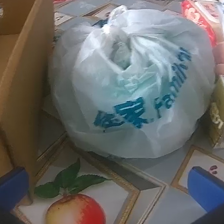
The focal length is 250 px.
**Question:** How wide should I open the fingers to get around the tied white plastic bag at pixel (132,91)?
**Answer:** I'd put it at 193 mm.

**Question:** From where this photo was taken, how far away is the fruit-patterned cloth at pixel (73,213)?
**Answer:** Depth: 231 mm.

